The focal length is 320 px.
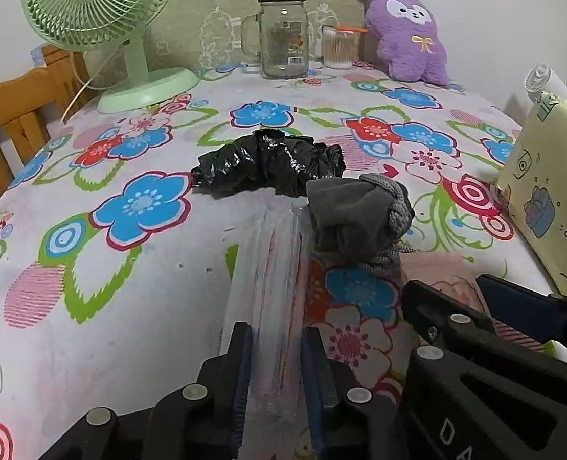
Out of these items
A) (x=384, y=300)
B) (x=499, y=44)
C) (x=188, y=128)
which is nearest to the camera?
(x=384, y=300)

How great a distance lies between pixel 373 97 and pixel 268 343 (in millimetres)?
372

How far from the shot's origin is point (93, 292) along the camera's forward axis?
159mm

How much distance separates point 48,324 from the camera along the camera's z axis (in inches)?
5.54

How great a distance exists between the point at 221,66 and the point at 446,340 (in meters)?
0.61

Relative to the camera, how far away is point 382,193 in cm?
15.3

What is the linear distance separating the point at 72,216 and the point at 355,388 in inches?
9.61

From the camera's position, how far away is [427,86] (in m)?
0.45

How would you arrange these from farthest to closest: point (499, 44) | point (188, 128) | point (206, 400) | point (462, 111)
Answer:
point (499, 44), point (462, 111), point (188, 128), point (206, 400)

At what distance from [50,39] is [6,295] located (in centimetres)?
34.6

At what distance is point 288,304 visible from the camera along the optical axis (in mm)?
125

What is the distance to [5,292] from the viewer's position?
15.7 cm

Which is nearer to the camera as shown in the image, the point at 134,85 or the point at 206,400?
the point at 206,400

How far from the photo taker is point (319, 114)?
0.33 m

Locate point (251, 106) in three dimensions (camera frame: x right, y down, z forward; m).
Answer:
(-0.036, -0.146, 0.352)

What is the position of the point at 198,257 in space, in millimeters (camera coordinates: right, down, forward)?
(-49, 16, 178)

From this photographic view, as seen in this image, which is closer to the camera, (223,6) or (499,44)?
(223,6)

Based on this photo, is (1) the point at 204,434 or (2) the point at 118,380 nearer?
(1) the point at 204,434

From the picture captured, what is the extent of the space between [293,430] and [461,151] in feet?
0.95

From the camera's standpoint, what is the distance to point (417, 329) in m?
0.11

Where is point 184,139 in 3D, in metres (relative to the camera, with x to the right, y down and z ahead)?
(-0.099, -0.093, 0.300)

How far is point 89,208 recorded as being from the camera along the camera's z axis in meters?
0.22

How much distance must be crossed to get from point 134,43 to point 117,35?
80 mm
